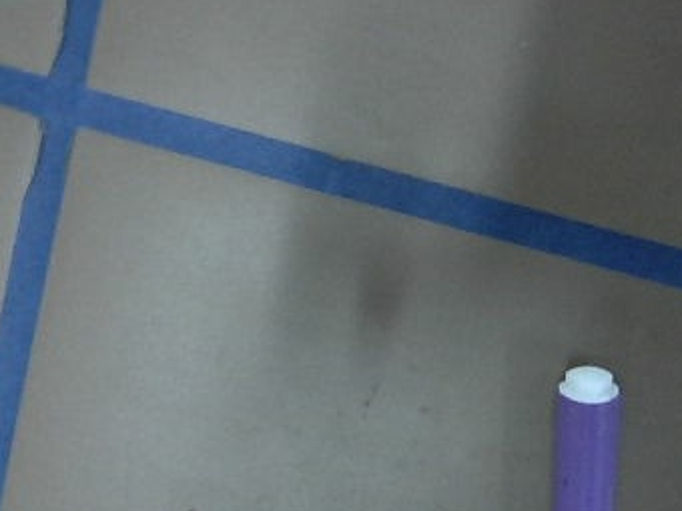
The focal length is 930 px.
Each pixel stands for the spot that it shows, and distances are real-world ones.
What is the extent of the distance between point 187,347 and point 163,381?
1.2 centimetres

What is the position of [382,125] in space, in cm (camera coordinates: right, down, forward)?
(1.0, -3.3, 23.3)

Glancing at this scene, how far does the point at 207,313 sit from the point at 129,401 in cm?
3.3

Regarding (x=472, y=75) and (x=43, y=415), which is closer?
(x=472, y=75)

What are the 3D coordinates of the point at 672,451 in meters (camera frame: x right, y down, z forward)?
(0.087, 0.052, 0.238)

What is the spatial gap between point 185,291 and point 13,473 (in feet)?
0.233

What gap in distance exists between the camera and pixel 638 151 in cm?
22.6

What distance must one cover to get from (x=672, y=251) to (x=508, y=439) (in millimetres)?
65

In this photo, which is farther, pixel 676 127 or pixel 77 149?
pixel 77 149

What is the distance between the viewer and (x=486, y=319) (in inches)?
9.39

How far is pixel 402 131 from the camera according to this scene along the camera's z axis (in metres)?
0.233

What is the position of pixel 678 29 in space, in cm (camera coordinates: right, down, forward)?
(8.2, -5.5, 22.0)

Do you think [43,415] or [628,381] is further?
[43,415]

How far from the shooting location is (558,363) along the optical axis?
238 millimetres

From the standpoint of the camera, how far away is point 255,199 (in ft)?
0.790

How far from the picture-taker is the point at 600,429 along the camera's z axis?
0.750 feet

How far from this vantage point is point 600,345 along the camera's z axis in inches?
9.28

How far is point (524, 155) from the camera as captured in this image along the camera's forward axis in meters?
0.230

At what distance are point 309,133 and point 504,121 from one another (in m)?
0.049

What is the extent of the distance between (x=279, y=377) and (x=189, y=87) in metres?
0.079

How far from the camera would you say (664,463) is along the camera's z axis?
239 mm
